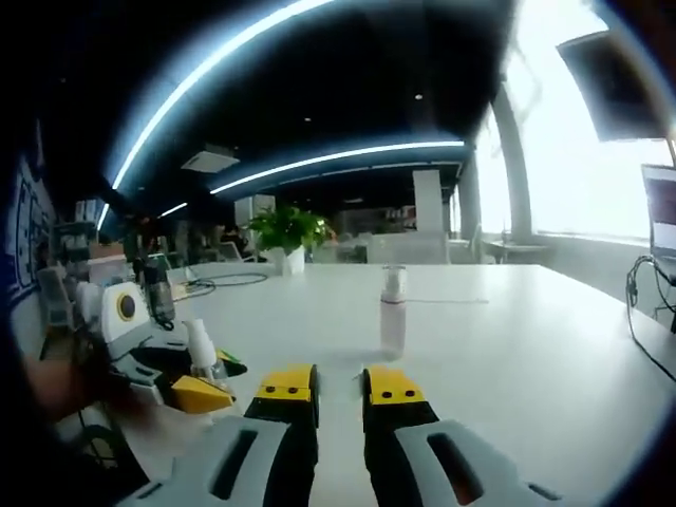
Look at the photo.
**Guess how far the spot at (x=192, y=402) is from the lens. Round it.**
about 0.1 m

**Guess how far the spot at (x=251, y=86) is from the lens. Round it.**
about 1.8 m

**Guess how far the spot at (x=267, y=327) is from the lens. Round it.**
about 0.4 m

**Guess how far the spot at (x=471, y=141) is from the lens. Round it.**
about 3.1 m

